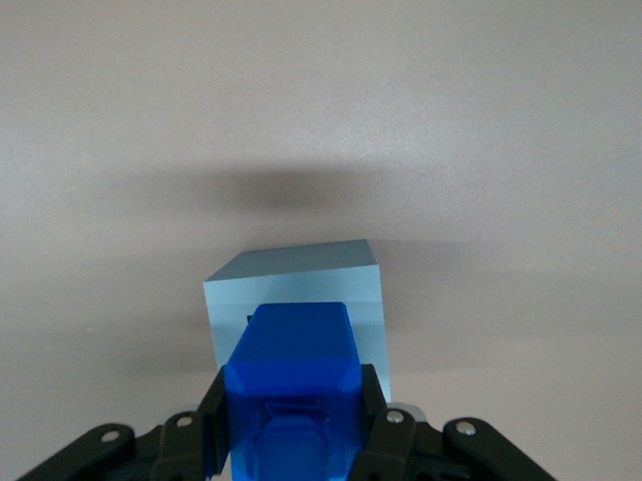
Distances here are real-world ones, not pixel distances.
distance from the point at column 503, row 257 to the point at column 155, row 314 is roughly 0.253m
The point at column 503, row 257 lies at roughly 0.269m from the camera.
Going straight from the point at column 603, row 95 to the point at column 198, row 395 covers 0.354m.
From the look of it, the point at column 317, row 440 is 0.115m from the camera.
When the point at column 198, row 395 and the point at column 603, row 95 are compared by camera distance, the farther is the point at column 198, row 395.
